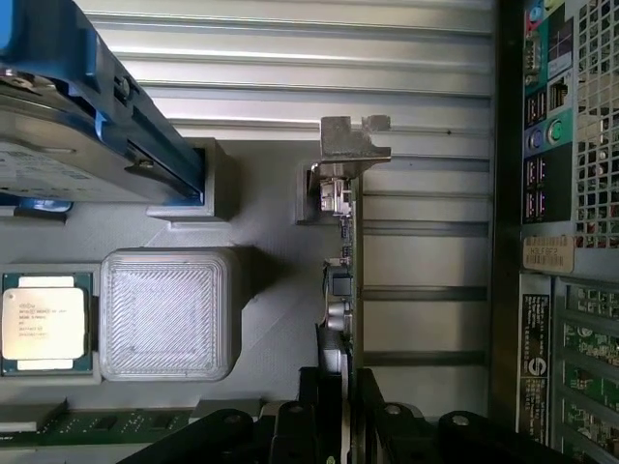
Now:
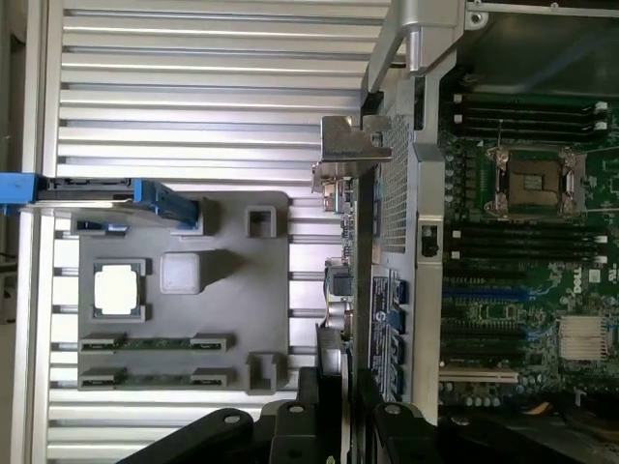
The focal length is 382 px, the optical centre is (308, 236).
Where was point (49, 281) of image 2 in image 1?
out of view
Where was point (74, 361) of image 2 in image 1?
out of view
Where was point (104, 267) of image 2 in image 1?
[23, 279]
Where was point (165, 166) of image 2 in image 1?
hidden
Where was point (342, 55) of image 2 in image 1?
out of view
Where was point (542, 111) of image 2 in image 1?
out of view
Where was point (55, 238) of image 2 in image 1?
out of view
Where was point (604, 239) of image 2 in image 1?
out of view
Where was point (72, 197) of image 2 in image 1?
out of view
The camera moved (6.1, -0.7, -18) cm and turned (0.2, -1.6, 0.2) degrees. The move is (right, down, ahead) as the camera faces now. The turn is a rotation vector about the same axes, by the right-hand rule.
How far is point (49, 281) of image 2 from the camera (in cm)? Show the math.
Same point in image 1: out of view, so can't triangulate
Estimated depth ≈ 39.9 cm
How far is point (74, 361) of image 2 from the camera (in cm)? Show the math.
Same point in image 1: out of view, so can't triangulate
Estimated depth ≈ 39.6 cm
